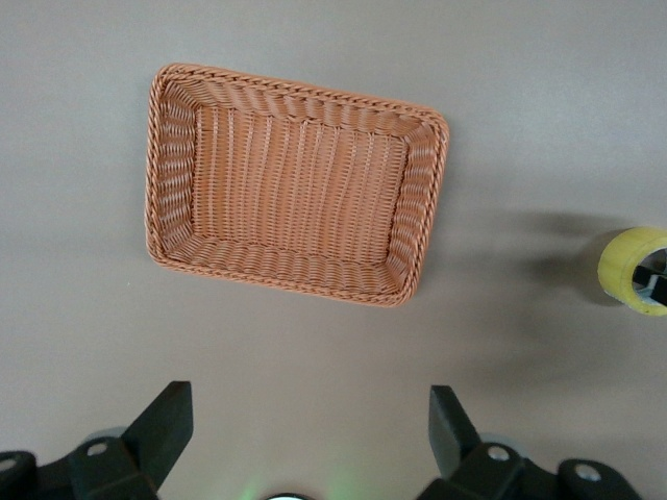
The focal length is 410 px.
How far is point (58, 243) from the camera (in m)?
0.564
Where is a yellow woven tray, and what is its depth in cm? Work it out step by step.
Location: (295, 186)
Edges: (148, 160), (433, 210)
Span in the image = √((433 − 148)² + (210 − 160)²) = 289 px
Physical span ≈ 34.4 cm
Distance = focal length × physical span / span in the image = 410 × 34.4 / 289 = 48.8 cm
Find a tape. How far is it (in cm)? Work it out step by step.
Location: (633, 245)
Edges: (632, 229), (632, 307)
Span in the image = 307 − 229 = 78 px
Physical span ≈ 10.5 cm
Distance = focal length × physical span / span in the image = 410 × 10.5 / 78 = 55.2 cm
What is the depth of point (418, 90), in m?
0.501
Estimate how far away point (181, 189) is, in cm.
52.4
